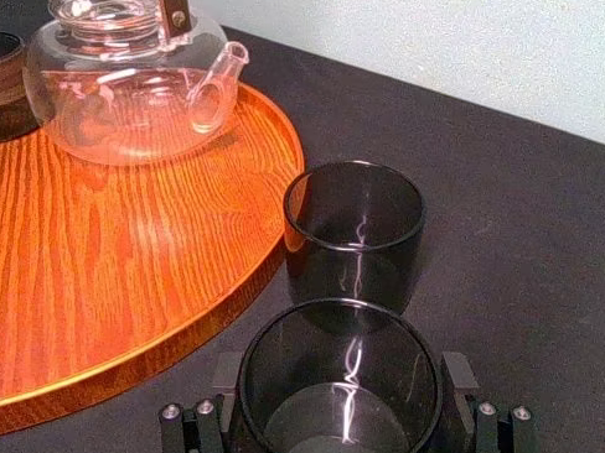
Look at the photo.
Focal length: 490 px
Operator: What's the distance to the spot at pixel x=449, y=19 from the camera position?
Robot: 39.4 cm
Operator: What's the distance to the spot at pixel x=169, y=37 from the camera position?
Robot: 29.4 cm
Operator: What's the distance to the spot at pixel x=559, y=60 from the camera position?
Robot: 35.7 cm
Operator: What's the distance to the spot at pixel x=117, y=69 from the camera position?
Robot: 30.1 cm
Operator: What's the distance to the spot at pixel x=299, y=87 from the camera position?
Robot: 43.9 cm
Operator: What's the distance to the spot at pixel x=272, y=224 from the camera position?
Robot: 29.3 cm
